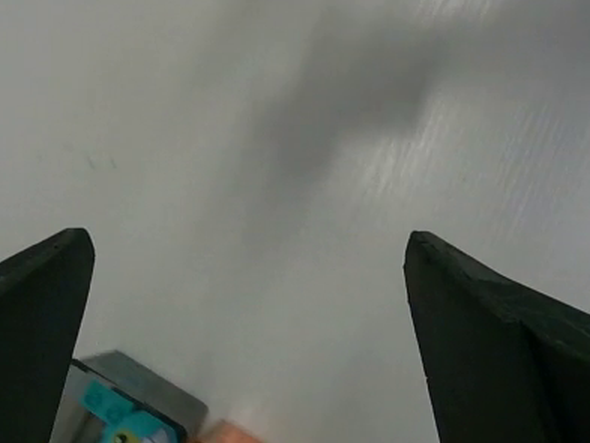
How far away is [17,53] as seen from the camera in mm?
401

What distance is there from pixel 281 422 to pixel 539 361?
306 mm

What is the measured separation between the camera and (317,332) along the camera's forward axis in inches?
14.42

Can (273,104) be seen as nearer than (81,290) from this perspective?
No

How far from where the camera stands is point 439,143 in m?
0.367

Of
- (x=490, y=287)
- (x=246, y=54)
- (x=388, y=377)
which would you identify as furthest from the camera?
(x=246, y=54)

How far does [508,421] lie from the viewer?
0.298 feet

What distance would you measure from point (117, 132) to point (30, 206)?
0.256ft

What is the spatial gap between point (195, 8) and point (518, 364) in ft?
1.183

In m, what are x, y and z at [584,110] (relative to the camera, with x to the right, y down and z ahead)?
(0.177, -0.068, 0.360)

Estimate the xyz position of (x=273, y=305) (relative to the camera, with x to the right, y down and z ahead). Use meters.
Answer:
(-0.013, 0.052, 0.370)

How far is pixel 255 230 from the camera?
0.375 meters

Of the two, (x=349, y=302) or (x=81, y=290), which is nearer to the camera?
(x=81, y=290)

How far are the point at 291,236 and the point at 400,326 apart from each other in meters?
0.085

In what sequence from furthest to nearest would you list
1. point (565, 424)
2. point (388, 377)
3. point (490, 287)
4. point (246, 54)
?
point (246, 54) → point (388, 377) → point (490, 287) → point (565, 424)

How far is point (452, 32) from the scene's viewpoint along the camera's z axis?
1.220 ft

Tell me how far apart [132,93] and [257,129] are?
9.0 centimetres

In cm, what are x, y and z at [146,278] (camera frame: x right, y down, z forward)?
(-9.6, 3.7, 37.9)

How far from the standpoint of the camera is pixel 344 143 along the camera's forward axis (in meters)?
0.373

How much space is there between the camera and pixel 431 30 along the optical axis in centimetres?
37.3

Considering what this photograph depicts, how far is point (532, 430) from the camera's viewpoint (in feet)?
0.271

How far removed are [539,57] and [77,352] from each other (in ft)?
1.144

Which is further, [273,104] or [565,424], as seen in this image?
[273,104]
